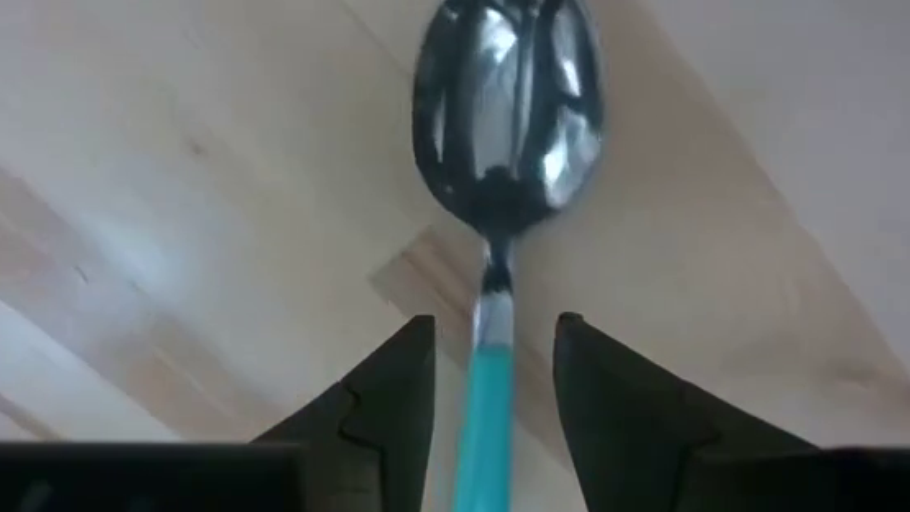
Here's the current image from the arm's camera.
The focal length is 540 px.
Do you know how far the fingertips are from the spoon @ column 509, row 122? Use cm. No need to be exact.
4 cm.

